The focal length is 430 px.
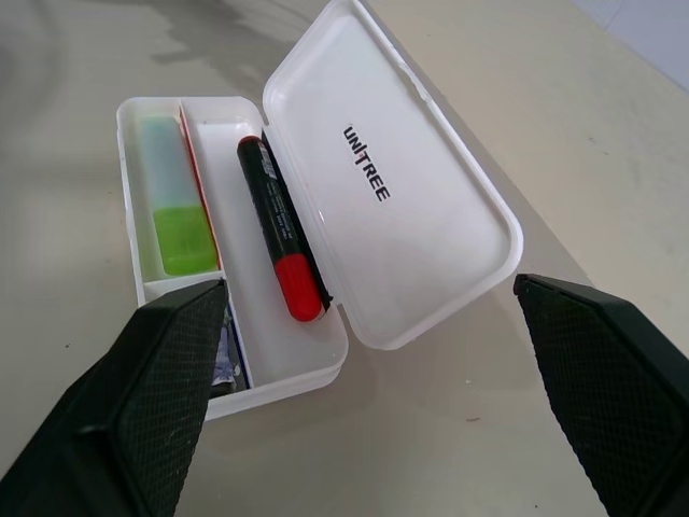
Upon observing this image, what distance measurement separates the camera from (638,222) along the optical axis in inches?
14.74

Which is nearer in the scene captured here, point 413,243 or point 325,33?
point 413,243

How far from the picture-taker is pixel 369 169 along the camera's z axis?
0.226m

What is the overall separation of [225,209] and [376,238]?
0.103 meters

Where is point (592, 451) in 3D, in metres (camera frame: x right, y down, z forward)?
(0.044, 0.033, 0.072)

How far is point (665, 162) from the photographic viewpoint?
453 millimetres

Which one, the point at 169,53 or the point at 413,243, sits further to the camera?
the point at 169,53

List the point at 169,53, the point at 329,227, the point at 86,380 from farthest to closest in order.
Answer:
1. the point at 169,53
2. the point at 329,227
3. the point at 86,380

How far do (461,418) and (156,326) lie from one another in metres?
0.173

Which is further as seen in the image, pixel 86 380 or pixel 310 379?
pixel 310 379

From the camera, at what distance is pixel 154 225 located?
24.4cm

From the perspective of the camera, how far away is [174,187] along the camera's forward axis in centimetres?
24.7

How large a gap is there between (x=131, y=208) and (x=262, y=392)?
0.130m

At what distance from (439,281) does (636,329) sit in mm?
116

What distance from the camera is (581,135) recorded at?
44.7cm

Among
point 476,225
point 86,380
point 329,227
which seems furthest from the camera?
point 329,227

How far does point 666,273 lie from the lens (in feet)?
1.113

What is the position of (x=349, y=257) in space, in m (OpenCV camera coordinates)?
(0.005, 0.000, 0.230)

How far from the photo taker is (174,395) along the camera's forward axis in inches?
2.76

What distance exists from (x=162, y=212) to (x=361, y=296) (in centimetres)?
11.9

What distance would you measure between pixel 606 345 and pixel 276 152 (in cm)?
24.0

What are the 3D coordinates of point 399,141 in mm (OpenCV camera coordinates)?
(30, -57, 211)

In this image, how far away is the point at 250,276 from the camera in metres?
0.240
